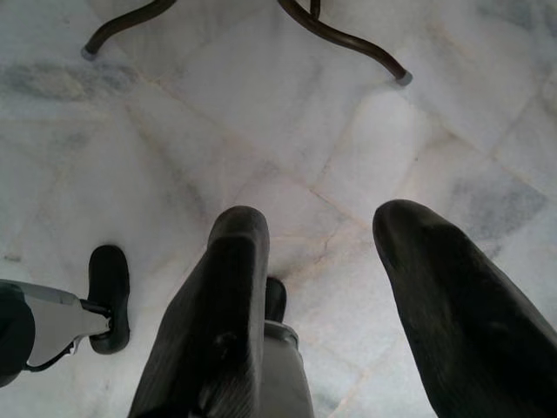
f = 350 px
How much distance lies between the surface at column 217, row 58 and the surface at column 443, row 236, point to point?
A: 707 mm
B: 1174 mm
A
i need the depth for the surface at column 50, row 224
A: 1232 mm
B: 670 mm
B
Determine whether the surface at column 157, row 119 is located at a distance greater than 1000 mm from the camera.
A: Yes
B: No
B
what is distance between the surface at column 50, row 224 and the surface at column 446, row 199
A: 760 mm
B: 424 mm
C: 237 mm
A
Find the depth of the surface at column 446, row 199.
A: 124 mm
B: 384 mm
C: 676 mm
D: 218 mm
C
